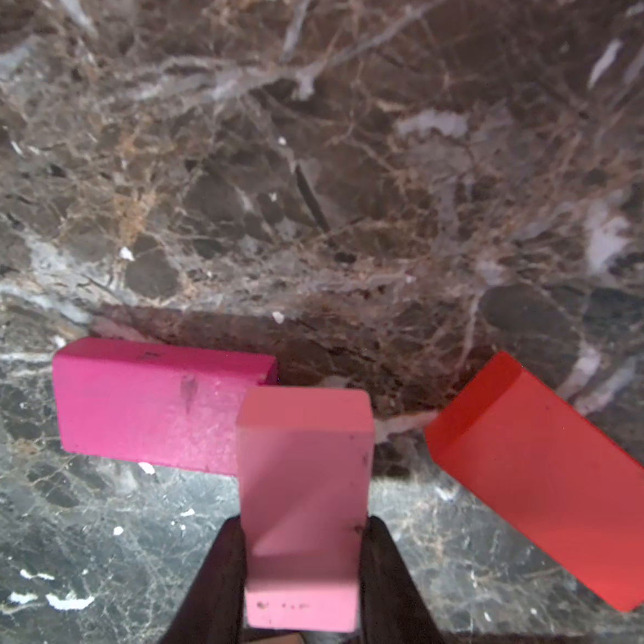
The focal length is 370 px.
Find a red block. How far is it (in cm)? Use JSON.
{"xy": [509, 439], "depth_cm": 8.6}
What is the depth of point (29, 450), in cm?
12.8
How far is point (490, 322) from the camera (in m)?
0.094
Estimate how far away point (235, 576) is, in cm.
7.6
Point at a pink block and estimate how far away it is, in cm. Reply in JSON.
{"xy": [147, 400], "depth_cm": 9.9}
